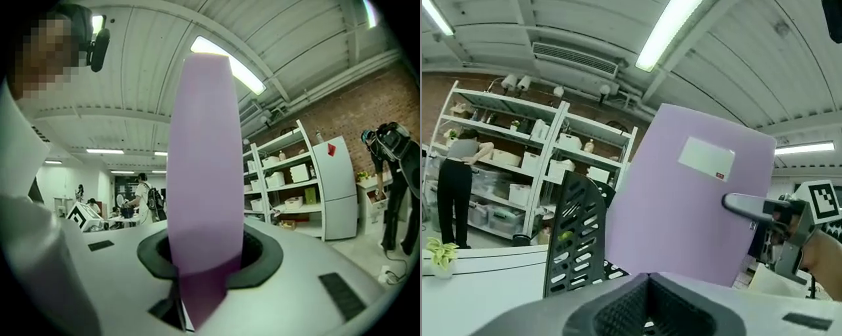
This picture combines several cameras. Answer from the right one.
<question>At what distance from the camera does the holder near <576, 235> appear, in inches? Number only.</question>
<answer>9.8</answer>
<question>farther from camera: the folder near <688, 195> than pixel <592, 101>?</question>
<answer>No.</answer>
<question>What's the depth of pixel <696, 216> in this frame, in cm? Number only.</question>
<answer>21.8</answer>
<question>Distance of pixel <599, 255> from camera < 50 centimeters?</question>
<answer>Yes.</answer>
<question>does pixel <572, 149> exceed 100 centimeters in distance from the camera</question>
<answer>Yes.</answer>
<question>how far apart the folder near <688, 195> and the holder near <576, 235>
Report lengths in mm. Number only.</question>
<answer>210</answer>
